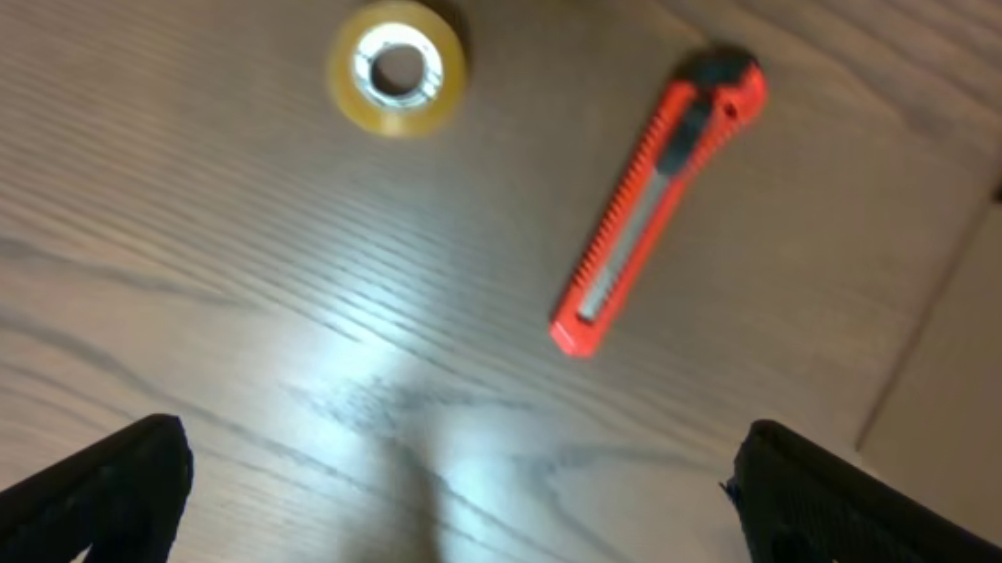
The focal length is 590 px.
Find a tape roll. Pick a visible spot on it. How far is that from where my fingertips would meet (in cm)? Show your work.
Where the fingertips would meet: at (452, 451), depth ≈ 9.5 cm
Tape roll: at (394, 22), depth ≈ 23.9 cm
Forward = object depth − fingertip depth = 23.9 − 9.5 = 14.4 cm
Right of the fingertips ≈ -2.5 cm
Down from the fingertips ≈ -12.2 cm
Total distance = √(forward² + right² + down²) = √(14.4² + (-2.5)² + (-12.2)²) = 19.0 cm
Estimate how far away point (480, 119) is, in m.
0.26
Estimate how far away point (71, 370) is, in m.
0.30
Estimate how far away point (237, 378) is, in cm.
29.8
